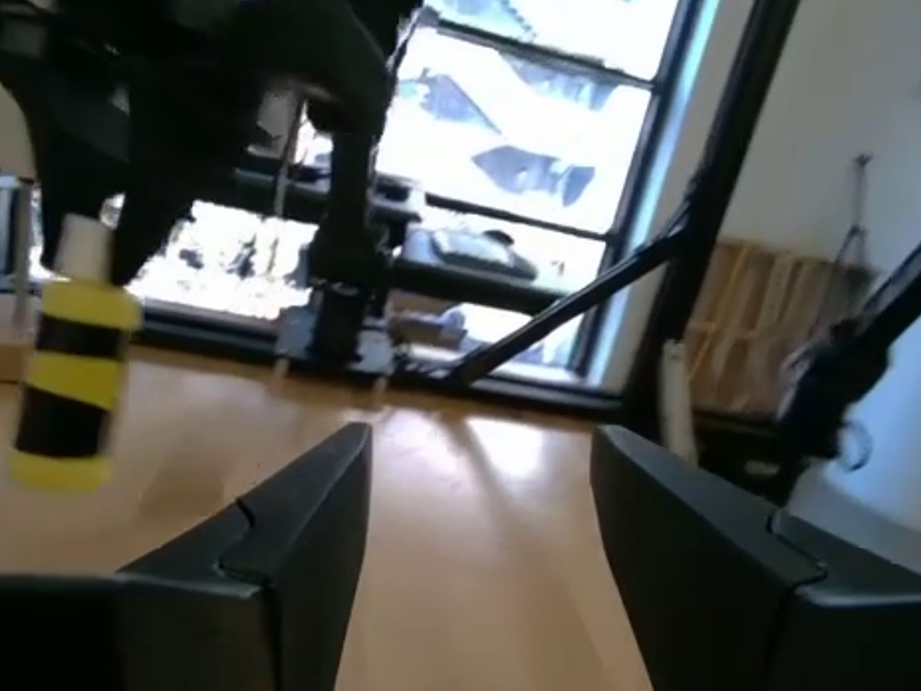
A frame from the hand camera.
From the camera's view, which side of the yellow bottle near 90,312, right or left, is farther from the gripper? Left
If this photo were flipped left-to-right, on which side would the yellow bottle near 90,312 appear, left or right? Right
